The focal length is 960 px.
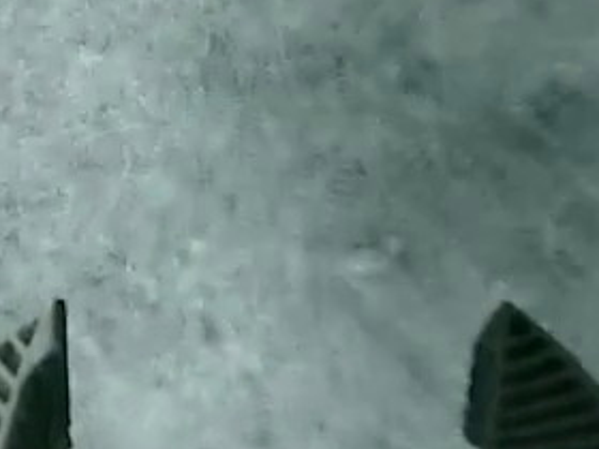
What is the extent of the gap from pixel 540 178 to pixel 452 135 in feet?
0.063

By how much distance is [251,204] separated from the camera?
0.679 feet

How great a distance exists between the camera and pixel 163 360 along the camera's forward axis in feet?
0.678

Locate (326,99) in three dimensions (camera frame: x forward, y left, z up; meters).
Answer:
(0.206, -0.006, 0.027)

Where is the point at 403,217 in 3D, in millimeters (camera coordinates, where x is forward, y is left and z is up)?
(205, -21, 2)

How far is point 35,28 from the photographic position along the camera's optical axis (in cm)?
21.0

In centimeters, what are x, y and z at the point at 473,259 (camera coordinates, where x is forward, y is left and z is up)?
(20.4, -3.5, -0.7)

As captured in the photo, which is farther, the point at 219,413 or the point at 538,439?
the point at 219,413

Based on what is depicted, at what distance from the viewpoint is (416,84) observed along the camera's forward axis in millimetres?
205

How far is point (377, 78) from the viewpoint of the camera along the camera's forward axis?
0.675 ft

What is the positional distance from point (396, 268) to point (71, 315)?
71mm

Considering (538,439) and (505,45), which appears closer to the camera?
(538,439)

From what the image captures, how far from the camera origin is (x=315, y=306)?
0.674ft

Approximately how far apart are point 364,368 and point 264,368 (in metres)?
0.021

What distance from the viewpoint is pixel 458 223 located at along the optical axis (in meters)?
0.204

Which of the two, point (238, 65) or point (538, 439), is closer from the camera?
point (538, 439)

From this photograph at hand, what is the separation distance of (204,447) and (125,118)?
73 millimetres

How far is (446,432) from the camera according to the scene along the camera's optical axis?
20.3cm

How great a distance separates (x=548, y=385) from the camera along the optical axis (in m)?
0.113

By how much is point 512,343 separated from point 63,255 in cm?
11.7

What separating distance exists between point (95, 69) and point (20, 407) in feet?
0.395
